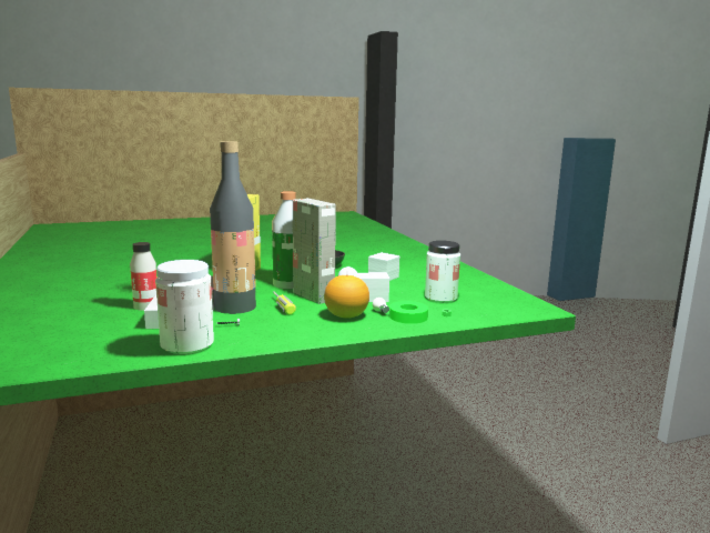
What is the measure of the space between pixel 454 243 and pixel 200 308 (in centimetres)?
50.7

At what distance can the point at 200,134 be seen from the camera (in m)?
1.905

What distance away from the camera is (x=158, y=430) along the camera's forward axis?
6.237ft

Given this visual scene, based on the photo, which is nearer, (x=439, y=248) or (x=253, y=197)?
(x=439, y=248)

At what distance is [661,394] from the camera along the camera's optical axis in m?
2.209

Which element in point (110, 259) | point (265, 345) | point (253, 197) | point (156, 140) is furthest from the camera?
point (156, 140)

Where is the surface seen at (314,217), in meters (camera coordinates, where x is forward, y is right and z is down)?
(1.057, -0.075, -0.091)

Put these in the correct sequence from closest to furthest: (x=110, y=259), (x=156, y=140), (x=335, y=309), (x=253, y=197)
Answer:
(x=335, y=309) → (x=253, y=197) → (x=110, y=259) → (x=156, y=140)

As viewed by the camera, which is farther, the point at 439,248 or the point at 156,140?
the point at 156,140

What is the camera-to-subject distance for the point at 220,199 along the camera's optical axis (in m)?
0.987

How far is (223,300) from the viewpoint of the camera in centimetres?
102.5

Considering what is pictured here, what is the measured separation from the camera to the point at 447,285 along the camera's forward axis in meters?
1.096

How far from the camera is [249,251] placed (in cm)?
101.7

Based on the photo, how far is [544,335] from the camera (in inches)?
109.71

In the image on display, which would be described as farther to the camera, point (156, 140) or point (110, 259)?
point (156, 140)

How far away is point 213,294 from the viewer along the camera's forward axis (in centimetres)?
105.4

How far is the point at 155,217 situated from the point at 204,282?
46.58 inches

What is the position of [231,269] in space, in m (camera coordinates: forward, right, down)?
(1.007, -0.218, 0.005)

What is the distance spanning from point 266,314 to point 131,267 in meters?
0.257

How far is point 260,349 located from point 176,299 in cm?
14.6

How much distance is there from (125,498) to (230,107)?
1.236 metres

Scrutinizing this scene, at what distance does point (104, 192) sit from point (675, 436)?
2021mm

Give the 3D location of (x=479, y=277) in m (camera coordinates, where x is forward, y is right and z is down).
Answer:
(1.296, 0.283, 0.024)
